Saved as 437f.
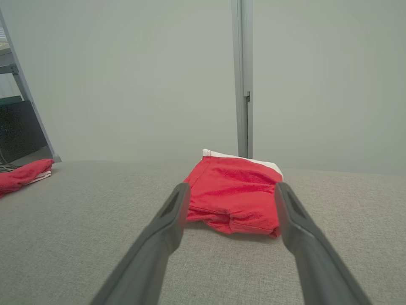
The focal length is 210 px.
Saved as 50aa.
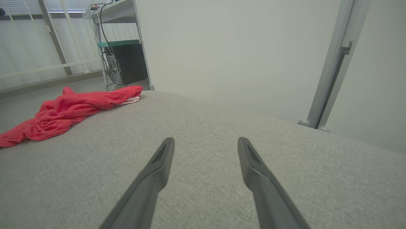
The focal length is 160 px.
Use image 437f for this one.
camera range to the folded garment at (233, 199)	0.271 m.
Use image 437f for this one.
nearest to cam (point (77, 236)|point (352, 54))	Point (77, 236).
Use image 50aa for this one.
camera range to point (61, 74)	2.123 m.
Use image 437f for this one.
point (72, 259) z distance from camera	0.264 m.
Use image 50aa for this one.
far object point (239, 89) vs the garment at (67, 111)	Point (239, 89).
